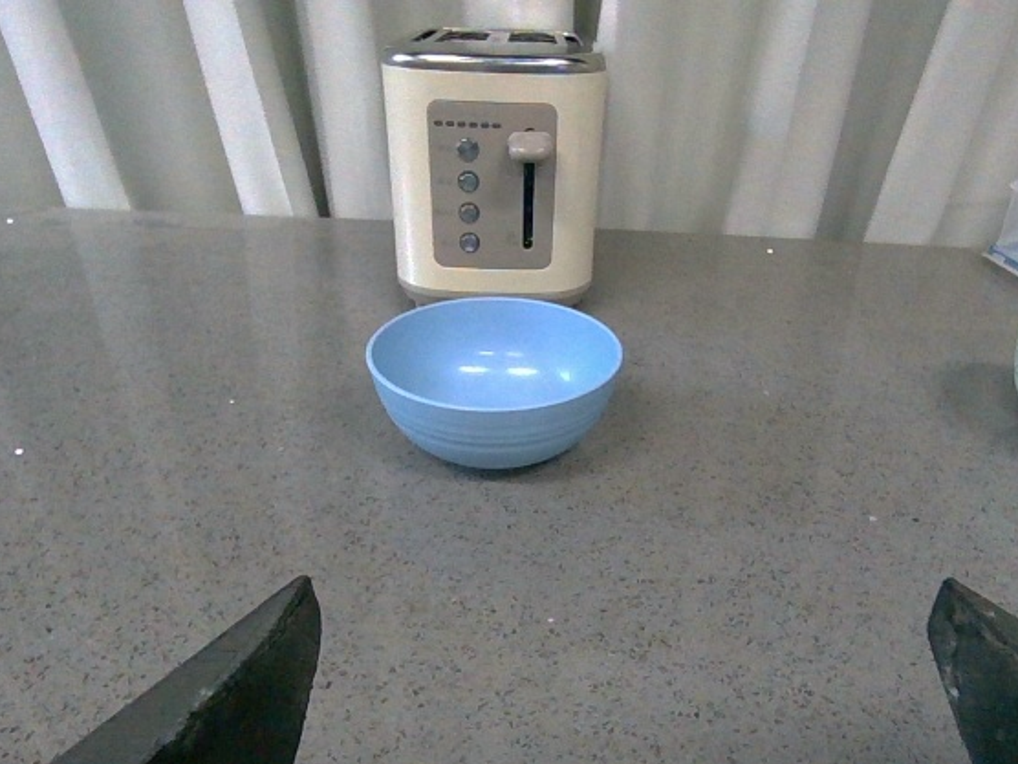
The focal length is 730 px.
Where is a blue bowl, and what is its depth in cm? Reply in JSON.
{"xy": [495, 383], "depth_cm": 45.5}
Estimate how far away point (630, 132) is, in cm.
72.1
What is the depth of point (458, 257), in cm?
53.1
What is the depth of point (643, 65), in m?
0.685
